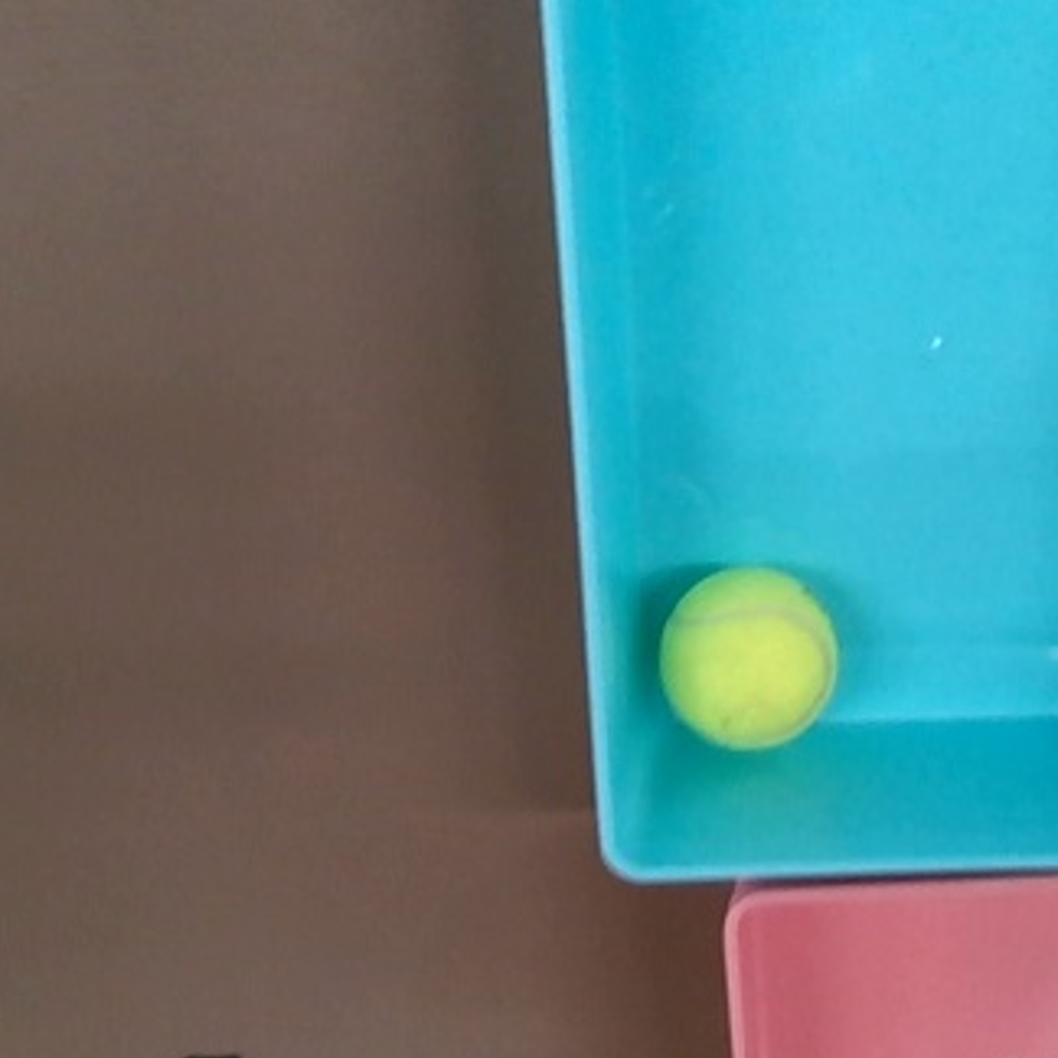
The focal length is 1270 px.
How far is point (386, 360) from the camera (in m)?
0.465
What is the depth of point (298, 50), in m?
0.427
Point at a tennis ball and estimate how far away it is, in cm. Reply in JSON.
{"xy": [746, 654], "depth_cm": 44.4}
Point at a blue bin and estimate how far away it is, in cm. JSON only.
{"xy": [582, 337], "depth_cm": 35.5}
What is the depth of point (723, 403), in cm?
47.1
